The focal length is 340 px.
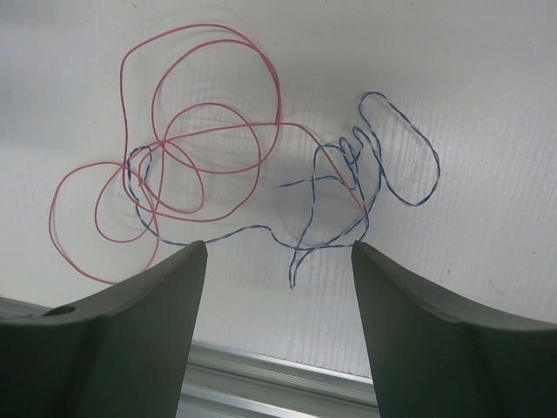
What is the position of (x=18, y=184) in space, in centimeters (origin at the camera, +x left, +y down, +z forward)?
(19.7, -2.2, 25.4)

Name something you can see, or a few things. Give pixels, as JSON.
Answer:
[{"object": "blue strand", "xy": [416, 138]}]

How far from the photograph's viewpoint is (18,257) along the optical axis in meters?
0.27

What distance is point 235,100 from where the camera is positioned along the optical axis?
20.9cm

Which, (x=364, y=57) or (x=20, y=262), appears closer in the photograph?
(x=364, y=57)

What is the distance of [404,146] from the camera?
19.6cm

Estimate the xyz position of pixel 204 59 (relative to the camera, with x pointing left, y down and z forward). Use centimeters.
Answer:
(4.6, -9.5, 20.8)

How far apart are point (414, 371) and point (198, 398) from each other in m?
0.23

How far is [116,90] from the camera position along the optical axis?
0.732 feet

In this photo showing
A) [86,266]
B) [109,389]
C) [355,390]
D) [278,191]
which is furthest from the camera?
[86,266]

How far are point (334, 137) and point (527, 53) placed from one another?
10.7 cm

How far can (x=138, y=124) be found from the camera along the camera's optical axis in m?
0.23

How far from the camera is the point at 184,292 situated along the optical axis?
0.390ft

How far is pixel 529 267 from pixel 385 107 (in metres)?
0.13

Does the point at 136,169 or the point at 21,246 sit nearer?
the point at 136,169

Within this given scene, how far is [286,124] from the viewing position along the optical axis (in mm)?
206

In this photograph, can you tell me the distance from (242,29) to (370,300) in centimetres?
17.0

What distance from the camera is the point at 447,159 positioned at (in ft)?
0.63
